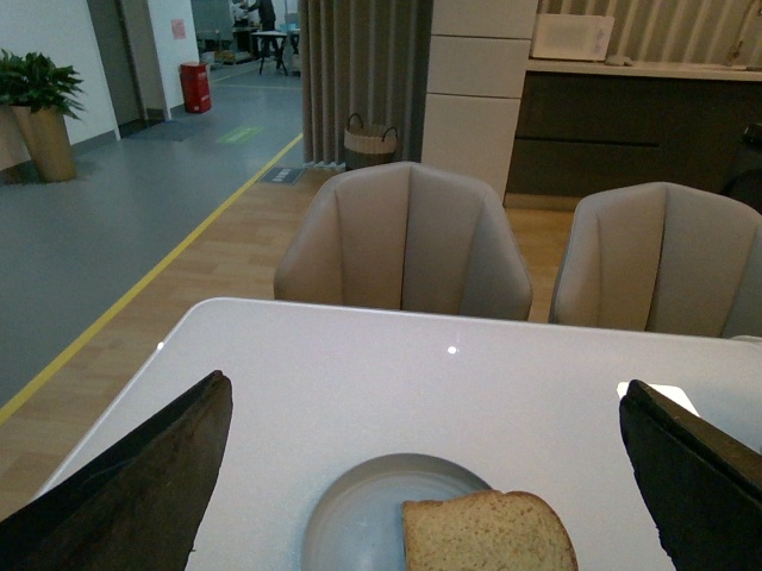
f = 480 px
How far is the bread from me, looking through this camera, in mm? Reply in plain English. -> In camera coordinates, the bread has a depth of 410 mm.
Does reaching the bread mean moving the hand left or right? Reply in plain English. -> Relative to my fingers, the bread is on my right.
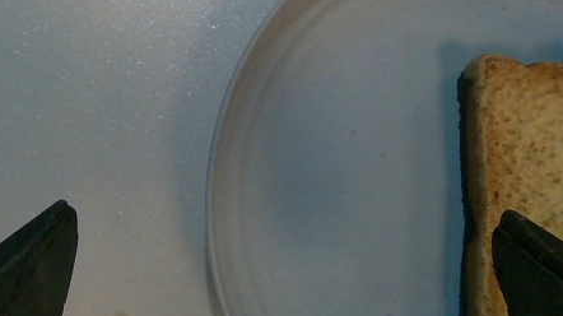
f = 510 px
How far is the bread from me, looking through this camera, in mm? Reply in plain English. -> In camera coordinates, the bread has a depth of 160 mm.
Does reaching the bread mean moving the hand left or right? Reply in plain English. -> Relative to my fingers, the bread is on my right.
